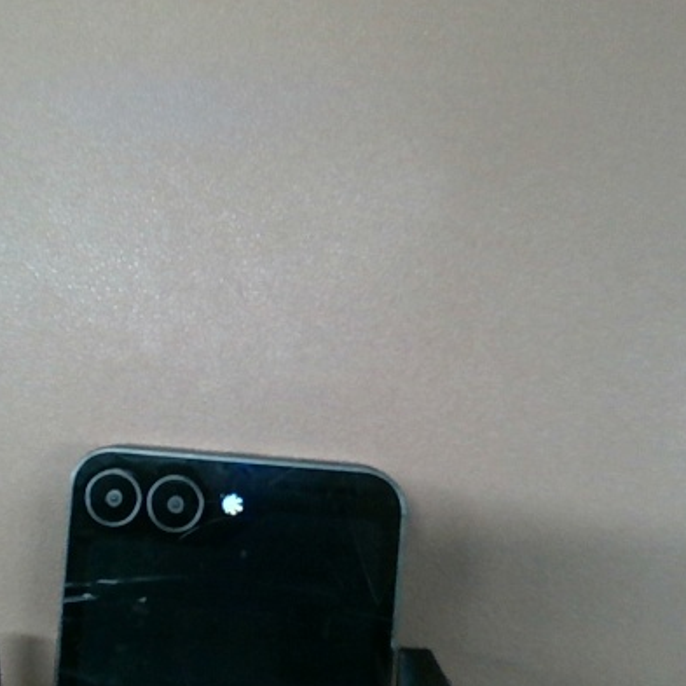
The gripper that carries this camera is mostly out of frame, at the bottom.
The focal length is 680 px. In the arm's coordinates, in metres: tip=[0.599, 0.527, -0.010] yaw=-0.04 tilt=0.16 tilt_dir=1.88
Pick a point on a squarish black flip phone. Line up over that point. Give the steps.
Squarish black flip phone: at (227, 643)
Going straight down, the gripper lands at: (204, 664)
Offset right in the picture ~ 0.008 m
Offset up in the picture ~ 0.011 m
Picture right, in the arm's axes = (cos(yaw), sin(yaw)) = (cos(-0.04), sin(-0.04)) = (0.999, -0.040)
Picture up, in the arm's axes = (-sin(yaw), cos(yaw)) = (0.040, 0.999)
Move = offset right * picture right + offset up * picture up = 0.008 * (0.999, -0.040) + 0.011 * (0.040, 0.999) = (0.008, 0.011) m
New position = tip + move = (0.599, 0.527) + (0.008, 0.011) = (0.607, 0.538) m
Length of the move = sqrt(0.008**2 + 0.011**2) = 0.014 m
Lined up already (within 0.02 m)? 0.014 < 0.02, so yes
